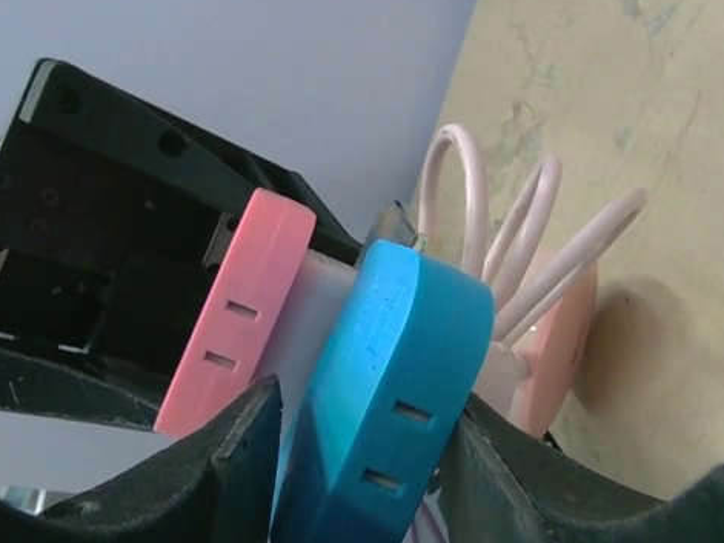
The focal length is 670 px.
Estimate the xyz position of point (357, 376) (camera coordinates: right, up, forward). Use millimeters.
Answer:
(-1, -20, 127)

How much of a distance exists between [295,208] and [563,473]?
0.305 ft

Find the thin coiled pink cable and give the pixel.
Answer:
[524,229]

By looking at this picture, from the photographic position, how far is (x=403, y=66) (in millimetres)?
707

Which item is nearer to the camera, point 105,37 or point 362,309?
point 362,309

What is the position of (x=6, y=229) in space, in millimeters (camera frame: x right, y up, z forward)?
(-111, 13, 207)

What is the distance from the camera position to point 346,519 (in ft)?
0.394

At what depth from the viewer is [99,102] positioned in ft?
0.663

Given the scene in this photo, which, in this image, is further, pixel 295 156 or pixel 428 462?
pixel 295 156

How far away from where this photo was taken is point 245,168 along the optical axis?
0.731 ft

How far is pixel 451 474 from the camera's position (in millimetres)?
112

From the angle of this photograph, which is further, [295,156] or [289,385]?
[295,156]

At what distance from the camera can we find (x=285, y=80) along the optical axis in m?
0.697

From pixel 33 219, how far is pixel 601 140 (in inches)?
13.32

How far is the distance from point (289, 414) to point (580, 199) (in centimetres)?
32.3

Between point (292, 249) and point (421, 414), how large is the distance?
0.054m

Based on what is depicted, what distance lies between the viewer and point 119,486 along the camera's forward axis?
0.082 m

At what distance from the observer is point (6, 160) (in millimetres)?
201
